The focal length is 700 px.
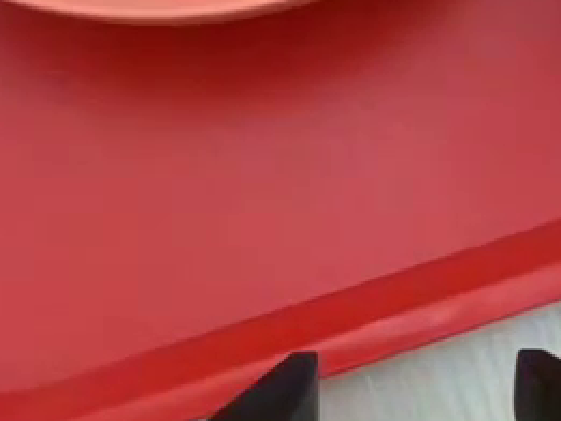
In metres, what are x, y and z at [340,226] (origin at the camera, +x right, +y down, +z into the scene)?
(0.017, 0.005, 0.195)

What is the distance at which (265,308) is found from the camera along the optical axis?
19.1cm

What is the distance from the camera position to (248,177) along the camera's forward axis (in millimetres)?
199

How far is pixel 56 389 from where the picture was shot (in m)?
0.18

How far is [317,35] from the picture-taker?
0.21 metres

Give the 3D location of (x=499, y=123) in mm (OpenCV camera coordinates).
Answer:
(64, -25, 199)

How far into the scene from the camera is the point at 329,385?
18.6 centimetres

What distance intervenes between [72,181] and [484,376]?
0.418 feet

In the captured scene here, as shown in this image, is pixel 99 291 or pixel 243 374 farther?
pixel 99 291

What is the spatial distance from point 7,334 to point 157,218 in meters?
0.05

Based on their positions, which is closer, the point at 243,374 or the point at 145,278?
the point at 243,374

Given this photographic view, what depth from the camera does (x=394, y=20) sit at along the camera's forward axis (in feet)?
0.68

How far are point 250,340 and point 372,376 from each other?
3.6 cm

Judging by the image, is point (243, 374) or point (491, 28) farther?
point (491, 28)

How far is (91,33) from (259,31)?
0.160ft

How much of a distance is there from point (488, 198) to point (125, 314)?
10.7cm

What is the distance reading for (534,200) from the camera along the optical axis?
19.4cm

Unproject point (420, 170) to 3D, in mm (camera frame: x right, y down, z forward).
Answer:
(40, -11, 197)

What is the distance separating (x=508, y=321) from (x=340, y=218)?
0.181 ft

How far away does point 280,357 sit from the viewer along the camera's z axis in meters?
0.17

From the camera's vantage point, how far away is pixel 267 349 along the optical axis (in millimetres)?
171
